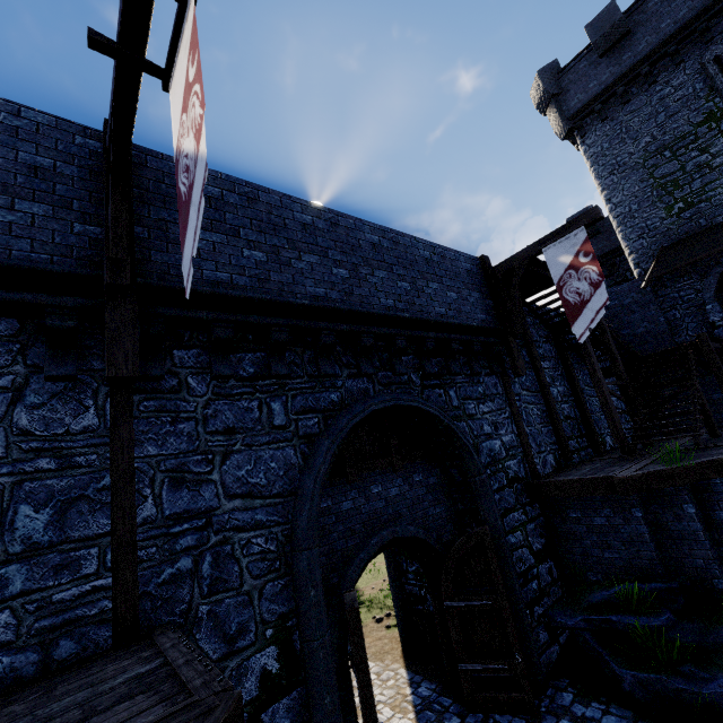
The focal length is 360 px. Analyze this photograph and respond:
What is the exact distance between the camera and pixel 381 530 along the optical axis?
25.6 feet

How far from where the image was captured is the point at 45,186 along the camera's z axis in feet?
15.7

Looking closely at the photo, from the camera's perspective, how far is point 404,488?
8.66 metres

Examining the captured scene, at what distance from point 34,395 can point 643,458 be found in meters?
13.2

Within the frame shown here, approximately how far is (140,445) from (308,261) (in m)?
4.35

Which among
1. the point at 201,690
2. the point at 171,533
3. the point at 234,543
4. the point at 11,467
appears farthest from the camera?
the point at 234,543

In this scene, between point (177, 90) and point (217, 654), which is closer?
point (177, 90)

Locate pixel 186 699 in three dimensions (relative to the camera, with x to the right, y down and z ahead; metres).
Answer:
(-1.32, 2.56, 2.73)

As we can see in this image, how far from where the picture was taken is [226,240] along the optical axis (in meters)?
6.23

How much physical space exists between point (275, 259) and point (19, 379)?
4.05 m

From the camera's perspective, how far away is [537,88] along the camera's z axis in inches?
787

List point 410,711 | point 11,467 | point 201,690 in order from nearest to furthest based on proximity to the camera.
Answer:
point 201,690 → point 11,467 → point 410,711

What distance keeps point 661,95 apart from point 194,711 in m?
24.7

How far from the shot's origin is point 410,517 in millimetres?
8477

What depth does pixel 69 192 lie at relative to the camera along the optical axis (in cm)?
493

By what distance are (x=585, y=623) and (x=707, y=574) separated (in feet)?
9.14

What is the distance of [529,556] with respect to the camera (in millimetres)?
9094

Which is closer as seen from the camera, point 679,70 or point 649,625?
point 649,625

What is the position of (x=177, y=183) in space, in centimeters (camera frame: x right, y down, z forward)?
(-192, -186, 378)

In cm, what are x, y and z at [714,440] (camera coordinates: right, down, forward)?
(1065, 237, 1091)

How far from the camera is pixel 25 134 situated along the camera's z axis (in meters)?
4.83

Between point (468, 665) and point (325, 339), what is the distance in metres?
7.55
